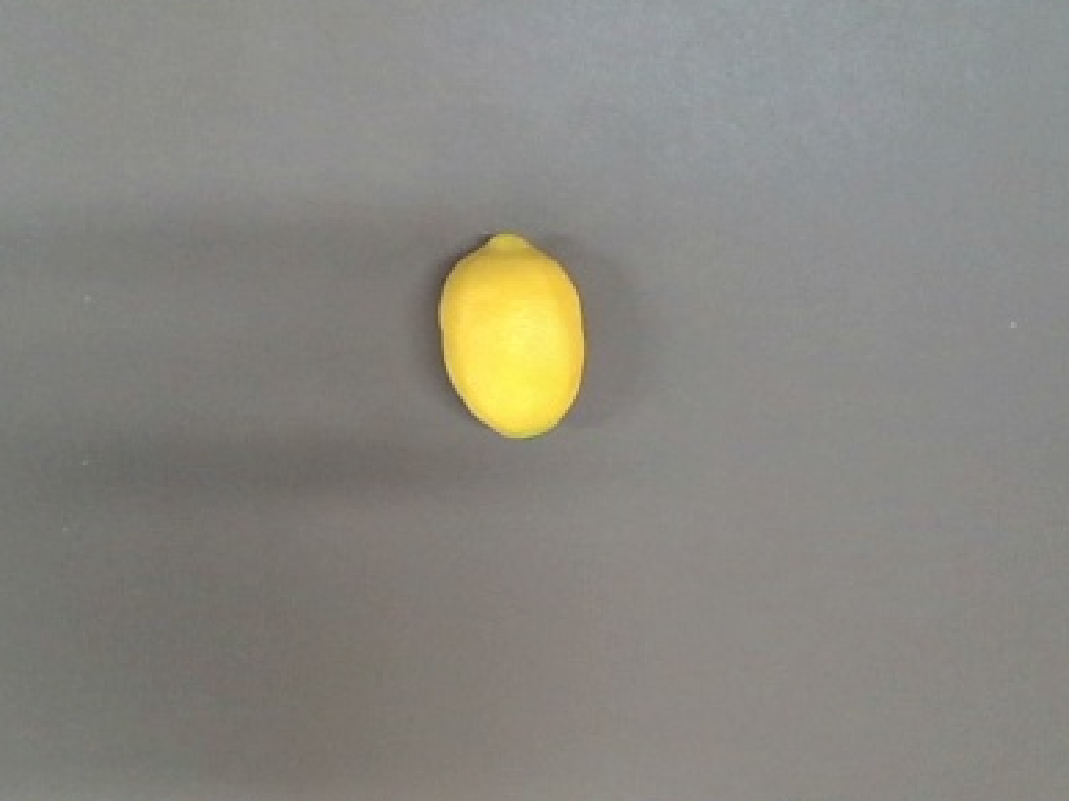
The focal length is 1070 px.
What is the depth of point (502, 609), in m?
0.549
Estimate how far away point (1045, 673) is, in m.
0.556
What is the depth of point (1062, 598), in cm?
54.3
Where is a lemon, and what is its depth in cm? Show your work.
Position in the image: (508, 306)
Opposite edges: (511, 235), (511, 436)
Size in pixels = 436 - 235 = 201 px
Physical size ≈ 8.8 cm
Distance = focal length · physical size / size in pixels = 1070 · 8.8 / 201 = 46.8 cm
